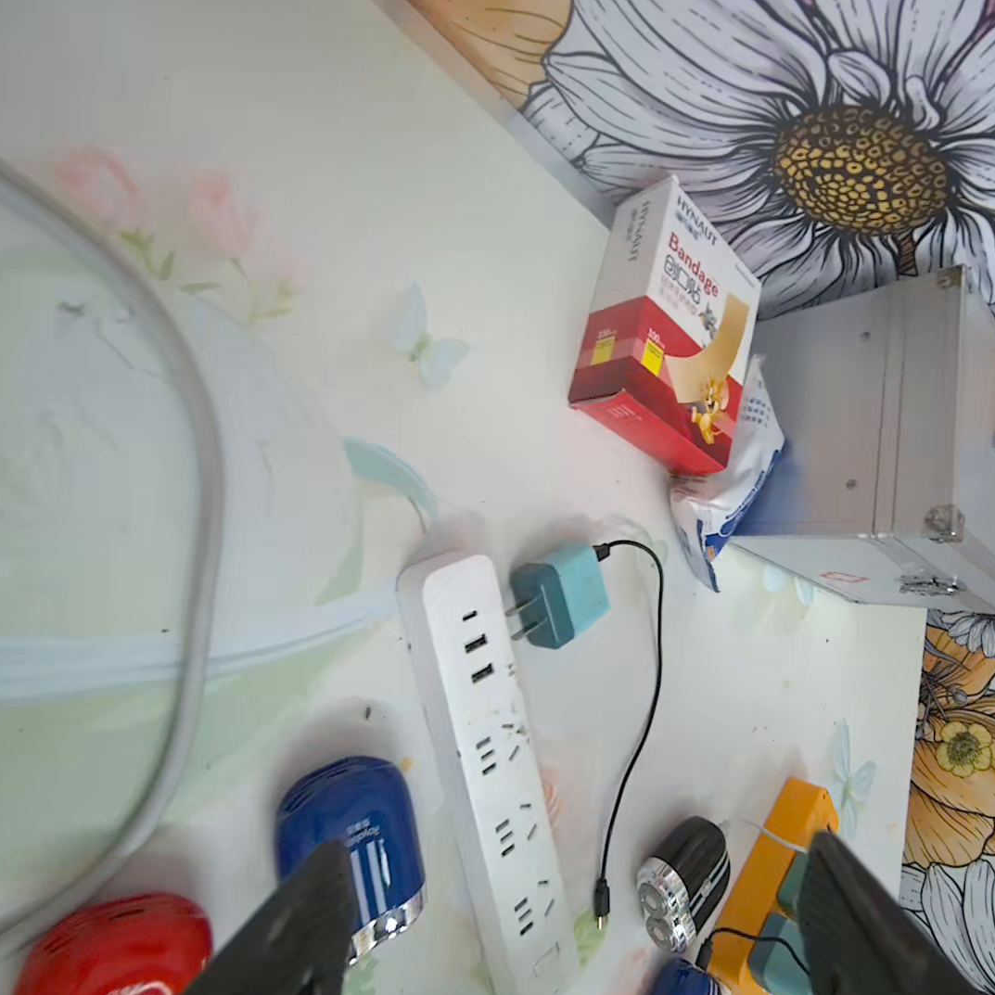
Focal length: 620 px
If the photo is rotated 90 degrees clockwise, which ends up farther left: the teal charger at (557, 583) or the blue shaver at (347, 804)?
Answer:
The blue shaver.
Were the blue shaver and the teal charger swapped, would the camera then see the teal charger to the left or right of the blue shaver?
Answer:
Left.
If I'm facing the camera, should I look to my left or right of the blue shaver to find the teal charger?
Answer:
Left.
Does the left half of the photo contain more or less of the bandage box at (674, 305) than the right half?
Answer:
Less.
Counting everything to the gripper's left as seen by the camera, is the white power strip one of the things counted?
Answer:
Yes.
